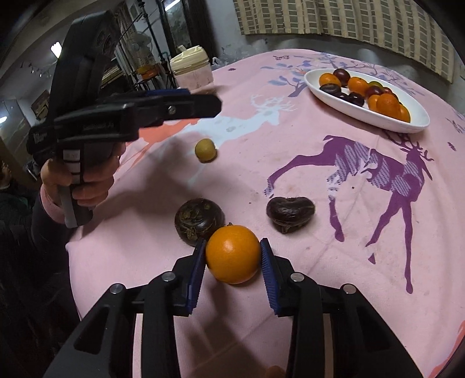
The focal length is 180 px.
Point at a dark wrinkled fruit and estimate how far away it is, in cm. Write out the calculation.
Position in the image: (199, 217)
Edge pixels: (179, 236), (216, 203)
Size in the image = sqrt((216 - 179)^2 + (236 - 203)^2) = 50 px
Real size: about 4.1 cm
Depth = focal length * real size / size in the image = 180 * 4.1 / 50 = 14.8 cm
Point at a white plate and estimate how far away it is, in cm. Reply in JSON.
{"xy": [372, 118], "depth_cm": 16.2}
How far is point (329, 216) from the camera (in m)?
0.135
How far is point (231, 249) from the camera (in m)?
0.101
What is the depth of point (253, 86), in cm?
33.0
